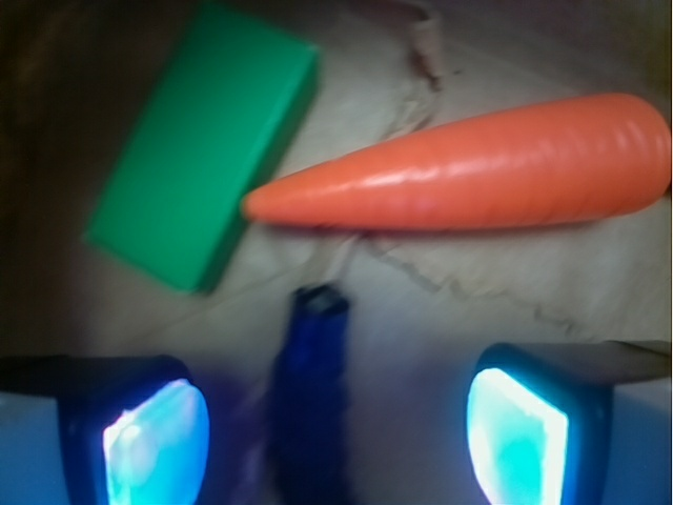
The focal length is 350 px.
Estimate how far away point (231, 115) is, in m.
0.07
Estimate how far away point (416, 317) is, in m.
0.09
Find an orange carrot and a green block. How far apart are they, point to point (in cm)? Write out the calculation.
Orange carrot: pixel (473, 163), depth ≈ 6.5 cm
Green block: pixel (205, 143), depth ≈ 7.5 cm
Difference in the image plane ≈ 5.5 cm
Depth difference = 7.5 − 6.5 = 1.0 cm
Distance = √(difference in the image plane² + depth difference²) = √(5.5² + 1.0²) = 5.6 cm
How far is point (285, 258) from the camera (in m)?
0.09
